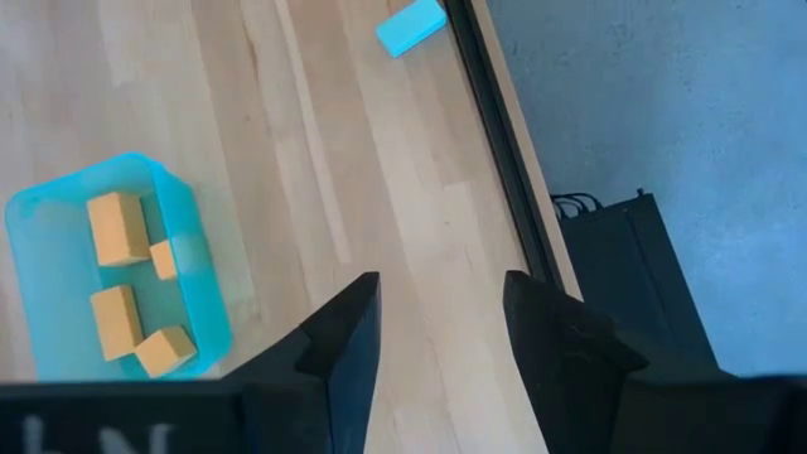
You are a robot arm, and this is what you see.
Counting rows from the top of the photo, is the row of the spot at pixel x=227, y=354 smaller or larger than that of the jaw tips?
The row number is larger for the spot at pixel x=227, y=354.
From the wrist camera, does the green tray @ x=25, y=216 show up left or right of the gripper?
The answer is left.
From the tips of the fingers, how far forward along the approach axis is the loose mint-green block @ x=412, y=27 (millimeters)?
Looks like 323 millimeters.
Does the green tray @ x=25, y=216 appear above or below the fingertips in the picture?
The green tray @ x=25, y=216 appears above the fingertips in the picture.
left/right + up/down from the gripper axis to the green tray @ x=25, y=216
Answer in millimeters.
Move 318 millimeters to the left and 54 millimeters down.
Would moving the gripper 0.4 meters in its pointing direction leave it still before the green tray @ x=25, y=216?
No.
